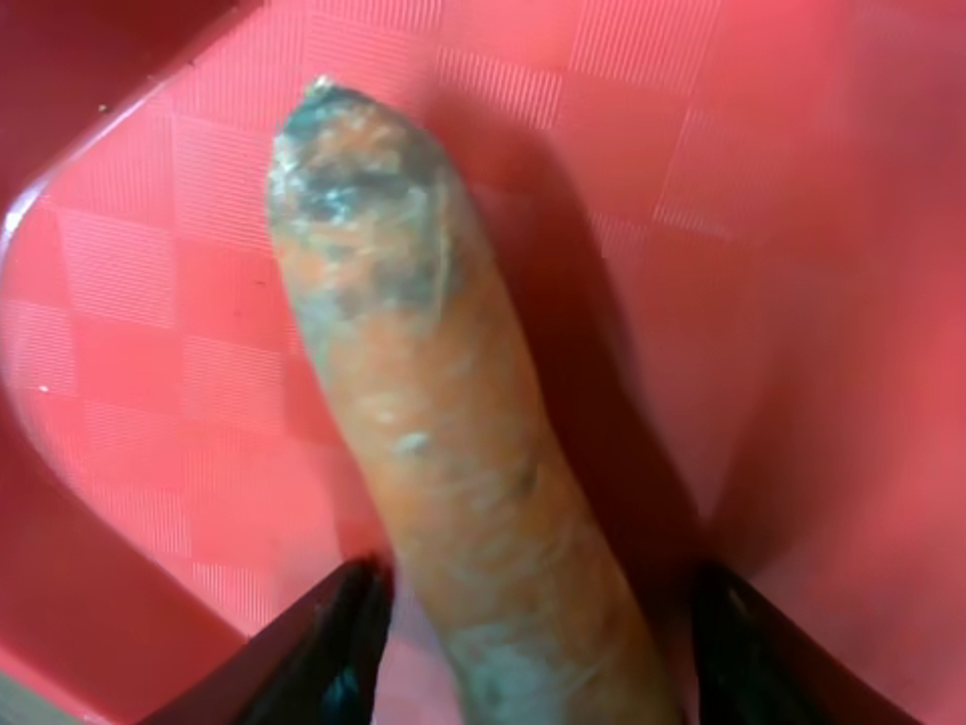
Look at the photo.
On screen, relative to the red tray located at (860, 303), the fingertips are lower.
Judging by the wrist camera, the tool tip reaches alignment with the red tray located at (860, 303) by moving up.
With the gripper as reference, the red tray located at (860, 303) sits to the right.
